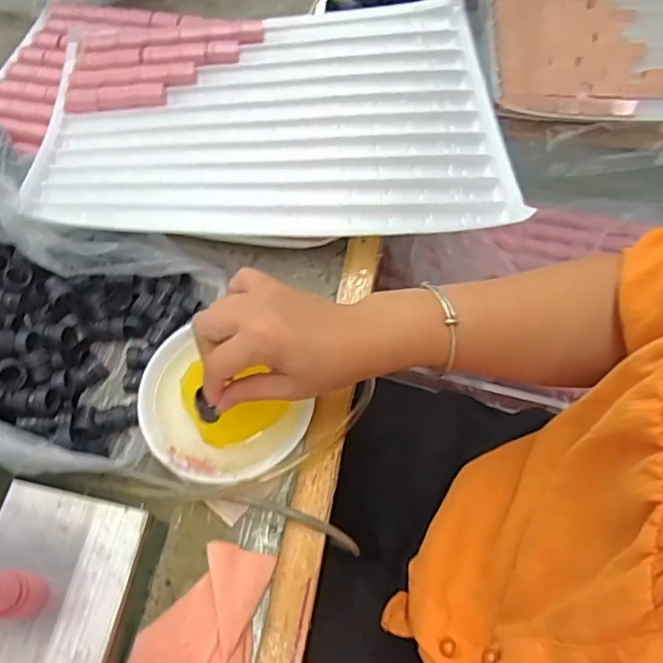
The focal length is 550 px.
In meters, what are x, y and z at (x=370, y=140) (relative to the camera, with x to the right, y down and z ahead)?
(0.035, -0.188, 0.545)

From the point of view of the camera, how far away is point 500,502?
420 millimetres

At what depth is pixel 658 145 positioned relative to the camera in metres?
0.88

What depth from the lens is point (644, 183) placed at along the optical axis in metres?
0.95

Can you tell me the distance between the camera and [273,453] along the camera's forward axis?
0.41 meters

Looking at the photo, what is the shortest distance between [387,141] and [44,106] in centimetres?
37.5

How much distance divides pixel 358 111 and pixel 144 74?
22.9 cm

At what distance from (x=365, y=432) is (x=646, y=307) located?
277 millimetres

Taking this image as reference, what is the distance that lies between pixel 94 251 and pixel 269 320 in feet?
0.67

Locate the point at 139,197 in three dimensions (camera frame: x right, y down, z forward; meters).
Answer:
(-0.171, -0.119, 0.471)

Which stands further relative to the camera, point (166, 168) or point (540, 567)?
point (166, 168)

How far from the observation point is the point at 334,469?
407 millimetres

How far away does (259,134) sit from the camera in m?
0.54

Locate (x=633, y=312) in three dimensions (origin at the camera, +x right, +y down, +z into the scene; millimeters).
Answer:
(177, -12, 351)

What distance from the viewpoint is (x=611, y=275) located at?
381 millimetres

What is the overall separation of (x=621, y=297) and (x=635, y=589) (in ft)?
0.59

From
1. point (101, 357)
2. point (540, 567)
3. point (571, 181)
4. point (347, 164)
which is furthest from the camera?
point (571, 181)

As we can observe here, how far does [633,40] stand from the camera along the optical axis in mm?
930

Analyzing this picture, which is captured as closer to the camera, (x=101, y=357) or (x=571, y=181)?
(x=101, y=357)

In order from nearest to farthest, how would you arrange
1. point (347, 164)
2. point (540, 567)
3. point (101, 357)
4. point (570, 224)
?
point (540, 567)
point (101, 357)
point (347, 164)
point (570, 224)

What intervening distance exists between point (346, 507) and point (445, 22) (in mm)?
528

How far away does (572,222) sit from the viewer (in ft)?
2.79

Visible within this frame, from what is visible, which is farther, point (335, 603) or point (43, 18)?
point (43, 18)
